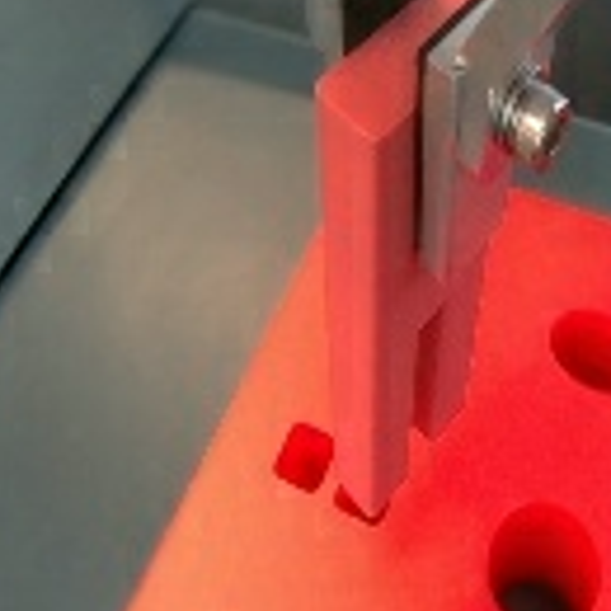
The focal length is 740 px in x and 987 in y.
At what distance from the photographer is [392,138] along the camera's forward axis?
0.403 ft

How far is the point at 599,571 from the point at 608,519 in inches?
0.53

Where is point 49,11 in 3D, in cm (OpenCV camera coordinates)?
(-14.5, -12.5, 43.8)

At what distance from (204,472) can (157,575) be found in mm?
32

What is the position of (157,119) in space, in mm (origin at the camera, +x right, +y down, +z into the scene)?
(-86, -81, 444)

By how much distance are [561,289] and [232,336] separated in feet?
0.522

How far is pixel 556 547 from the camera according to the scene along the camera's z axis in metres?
0.247

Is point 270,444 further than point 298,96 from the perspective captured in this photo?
No

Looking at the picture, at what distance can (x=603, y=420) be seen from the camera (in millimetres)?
247

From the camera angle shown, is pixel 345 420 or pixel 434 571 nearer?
pixel 345 420

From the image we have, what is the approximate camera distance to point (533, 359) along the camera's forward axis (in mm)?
264

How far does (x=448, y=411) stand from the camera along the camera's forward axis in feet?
0.655

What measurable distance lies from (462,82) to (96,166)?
35.2 cm

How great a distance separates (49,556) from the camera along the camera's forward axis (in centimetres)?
32.4

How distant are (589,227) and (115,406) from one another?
222 mm

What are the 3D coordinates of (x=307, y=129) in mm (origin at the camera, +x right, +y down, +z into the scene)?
(2, -74, 419)

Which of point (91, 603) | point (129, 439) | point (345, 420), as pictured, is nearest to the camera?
point (345, 420)

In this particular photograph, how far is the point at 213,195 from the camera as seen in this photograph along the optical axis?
0.408 m

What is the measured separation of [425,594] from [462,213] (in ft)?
0.418

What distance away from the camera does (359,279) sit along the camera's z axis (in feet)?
0.469

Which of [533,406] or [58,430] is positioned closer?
[533,406]

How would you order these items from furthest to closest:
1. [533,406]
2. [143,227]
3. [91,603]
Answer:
1. [143,227]
2. [91,603]
3. [533,406]

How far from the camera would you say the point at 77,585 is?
0.315 meters
